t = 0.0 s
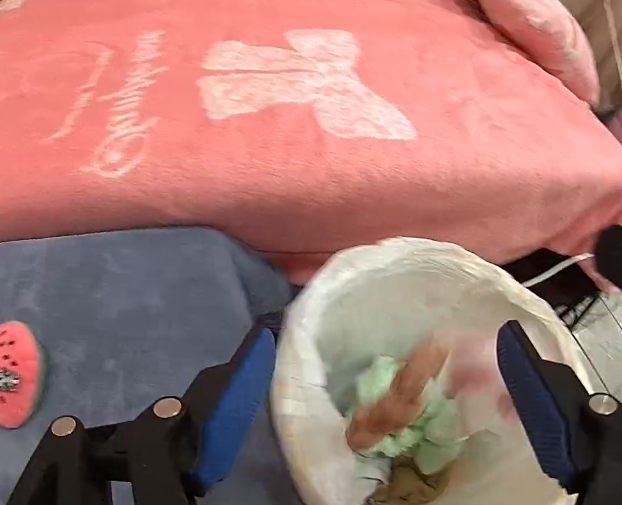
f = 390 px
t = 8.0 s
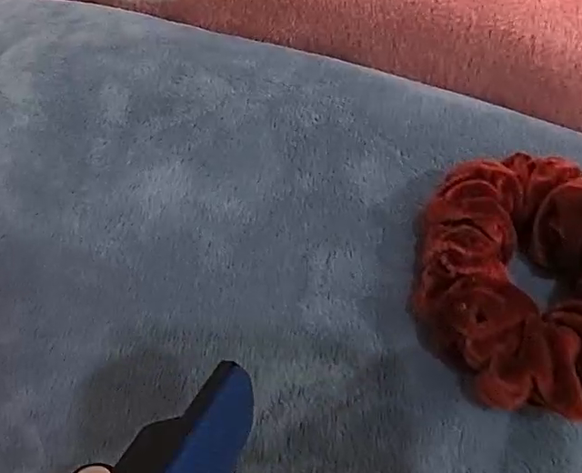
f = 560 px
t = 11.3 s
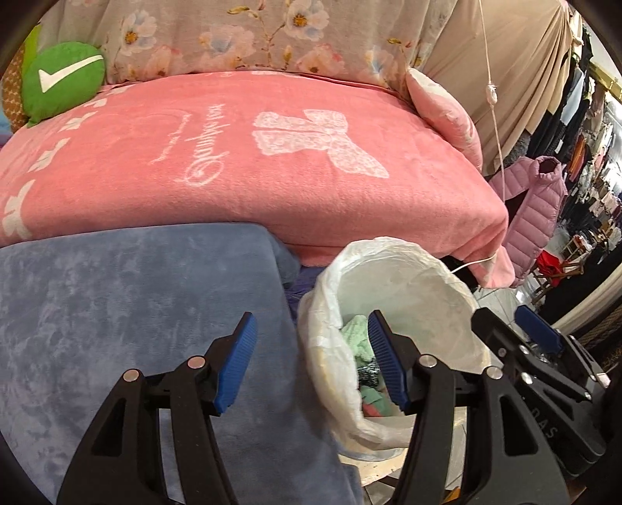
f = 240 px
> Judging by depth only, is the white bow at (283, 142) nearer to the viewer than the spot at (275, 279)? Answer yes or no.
No
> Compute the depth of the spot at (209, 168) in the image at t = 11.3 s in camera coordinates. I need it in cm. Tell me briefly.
27.4 centimeters from the camera.
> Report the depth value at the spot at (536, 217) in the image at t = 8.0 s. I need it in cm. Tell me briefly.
Roughly 15.5 centimeters.
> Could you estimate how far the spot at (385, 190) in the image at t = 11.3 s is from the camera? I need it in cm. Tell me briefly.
That's 35.3 centimeters.
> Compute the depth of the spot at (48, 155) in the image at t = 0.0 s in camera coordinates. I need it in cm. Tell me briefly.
The depth is 28.5 centimeters.
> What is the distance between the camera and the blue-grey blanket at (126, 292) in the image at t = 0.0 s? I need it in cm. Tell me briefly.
Looks like 28.9 centimeters.
